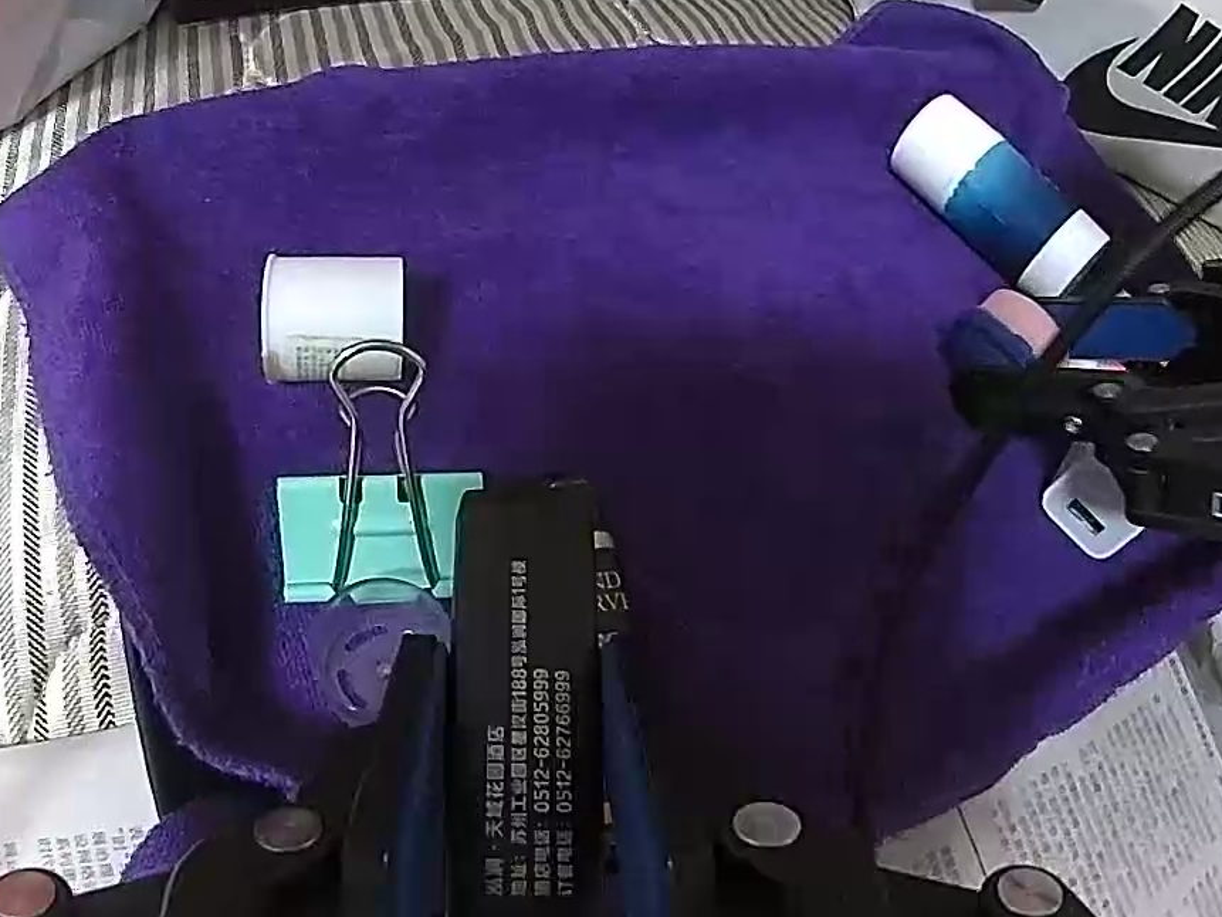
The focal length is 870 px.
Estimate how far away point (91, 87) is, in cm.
26.2
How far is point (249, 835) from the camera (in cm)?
7.7
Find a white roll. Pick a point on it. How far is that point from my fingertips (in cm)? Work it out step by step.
Where the fingertips would meet: at (519, 667), depth ≈ 13.1 cm
White roll: at (317, 303), depth ≈ 18.2 cm
Ahead = object depth - fingertip depth = 18.2 - 13.1 = 5.1 cm
Right of the fingertips ≈ -4.3 cm
Down from the fingertips ≈ -6.4 cm
Total distance = sqrt(ahead^2 + right^2 + down^2) = sqrt(5.1^2 + (-4.3)^2 + (-6.4)^2) = 9.2 cm
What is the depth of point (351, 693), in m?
0.17
